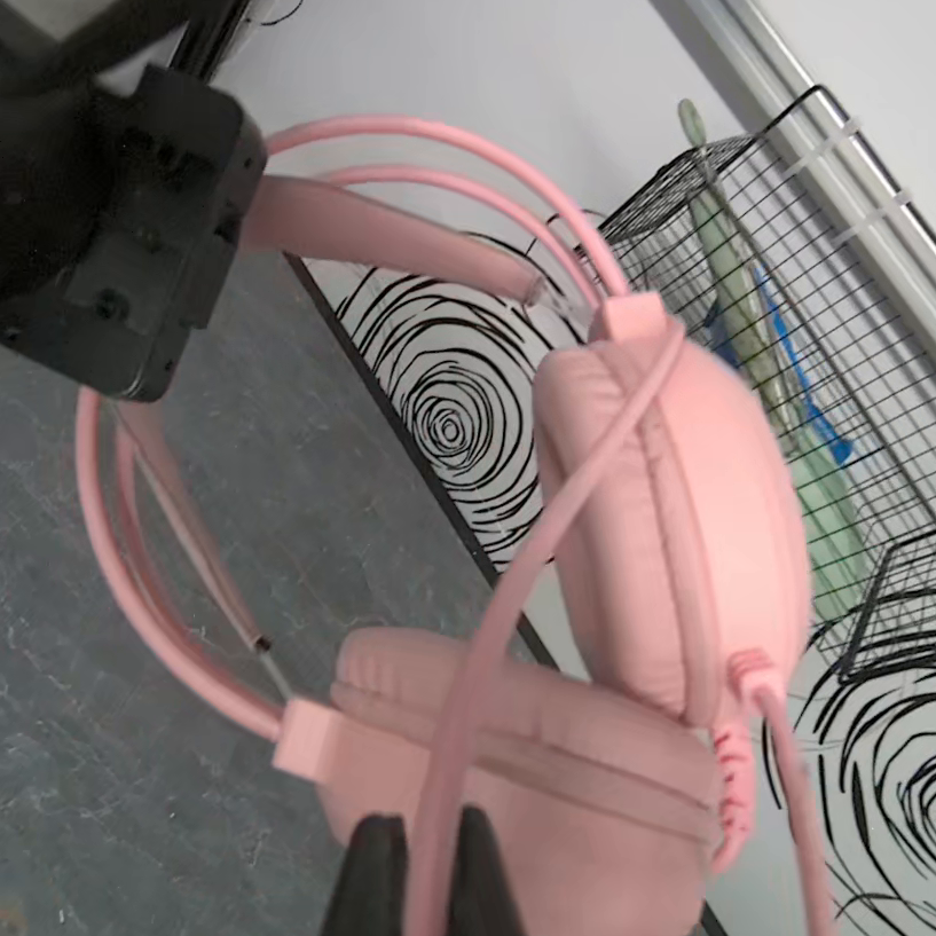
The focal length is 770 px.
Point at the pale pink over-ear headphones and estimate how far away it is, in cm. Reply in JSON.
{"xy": [604, 770], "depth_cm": 16.6}
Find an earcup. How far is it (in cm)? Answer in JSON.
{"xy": [681, 565], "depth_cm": 18.4}
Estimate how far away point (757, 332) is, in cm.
38.2
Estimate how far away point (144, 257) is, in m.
0.164
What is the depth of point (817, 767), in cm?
62.6
